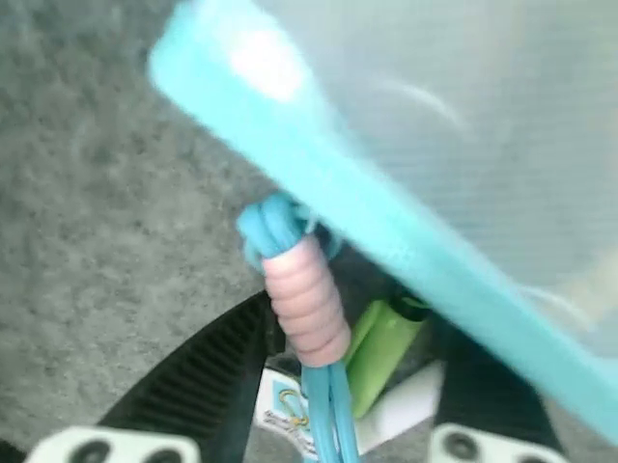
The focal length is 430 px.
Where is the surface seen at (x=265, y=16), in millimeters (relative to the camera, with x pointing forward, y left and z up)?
(85, 10, 42)

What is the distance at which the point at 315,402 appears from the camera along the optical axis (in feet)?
0.38

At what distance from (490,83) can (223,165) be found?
59 millimetres

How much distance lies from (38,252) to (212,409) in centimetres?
6.4

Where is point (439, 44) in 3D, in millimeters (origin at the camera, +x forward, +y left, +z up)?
(86, -24, 37)

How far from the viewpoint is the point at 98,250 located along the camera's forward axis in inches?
4.34

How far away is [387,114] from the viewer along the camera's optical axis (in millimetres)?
93

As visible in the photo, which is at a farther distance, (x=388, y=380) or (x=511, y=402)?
(x=388, y=380)

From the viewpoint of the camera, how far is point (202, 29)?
0.281 feet

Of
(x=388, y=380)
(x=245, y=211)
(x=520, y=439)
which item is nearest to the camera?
(x=520, y=439)

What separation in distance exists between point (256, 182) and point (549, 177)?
2.64 inches

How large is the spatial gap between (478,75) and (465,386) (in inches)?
2.52

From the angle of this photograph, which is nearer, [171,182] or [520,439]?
[520,439]

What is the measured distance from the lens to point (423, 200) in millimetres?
102

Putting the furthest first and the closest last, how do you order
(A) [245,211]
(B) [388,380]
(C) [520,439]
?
(B) [388,380] > (A) [245,211] > (C) [520,439]

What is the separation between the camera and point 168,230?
0.11 m

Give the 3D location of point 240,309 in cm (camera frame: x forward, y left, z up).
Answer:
(11.5, 2.0, -2.0)

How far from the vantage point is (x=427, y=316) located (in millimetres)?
117

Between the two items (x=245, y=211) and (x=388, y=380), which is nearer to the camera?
(x=245, y=211)

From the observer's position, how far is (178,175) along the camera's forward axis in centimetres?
10.0

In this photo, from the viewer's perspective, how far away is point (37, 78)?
0.09 meters

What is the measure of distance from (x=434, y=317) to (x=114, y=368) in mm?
95
